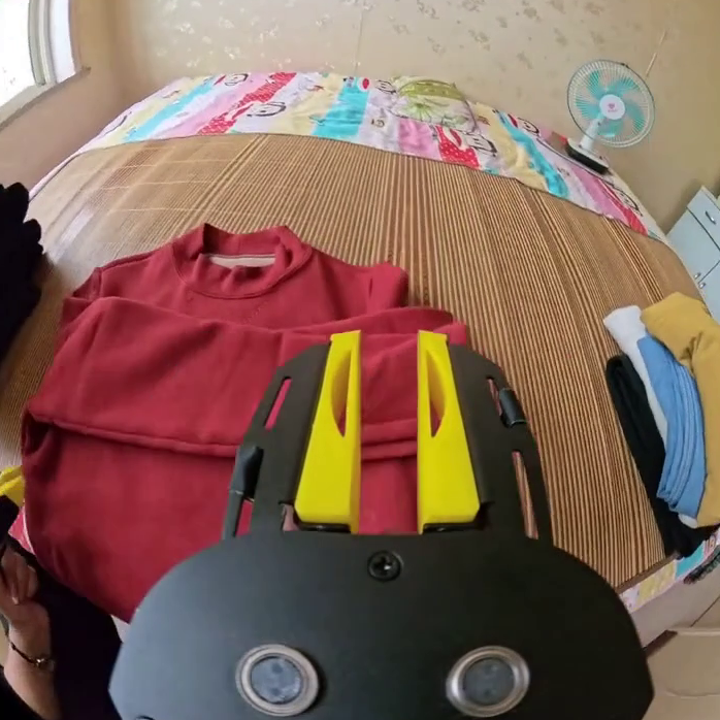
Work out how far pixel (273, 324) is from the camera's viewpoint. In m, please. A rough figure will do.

0.32 m

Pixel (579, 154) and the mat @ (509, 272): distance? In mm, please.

1064 mm

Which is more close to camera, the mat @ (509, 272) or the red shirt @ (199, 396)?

the red shirt

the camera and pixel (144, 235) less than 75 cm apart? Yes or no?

yes

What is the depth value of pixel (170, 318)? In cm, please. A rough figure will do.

29 cm

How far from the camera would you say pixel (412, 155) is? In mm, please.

596 mm

